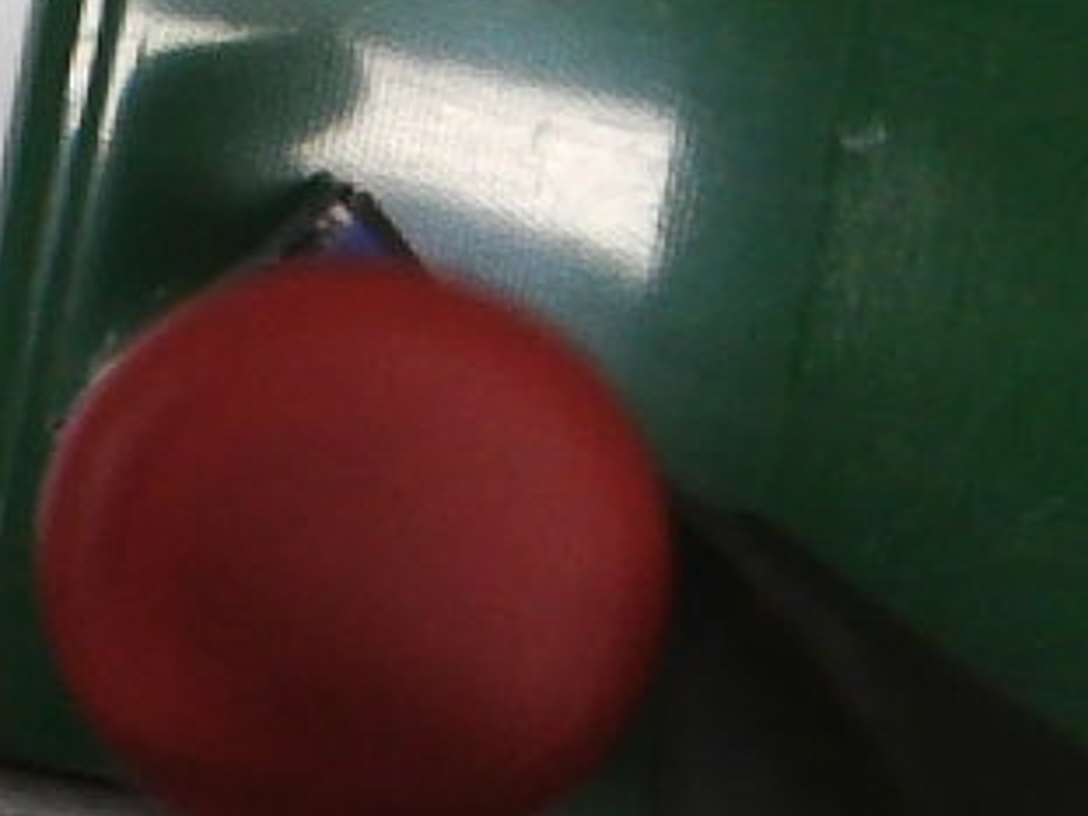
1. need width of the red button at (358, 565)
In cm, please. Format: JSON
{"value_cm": 3.9}
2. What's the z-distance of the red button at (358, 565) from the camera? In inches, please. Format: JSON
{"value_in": 4.2}
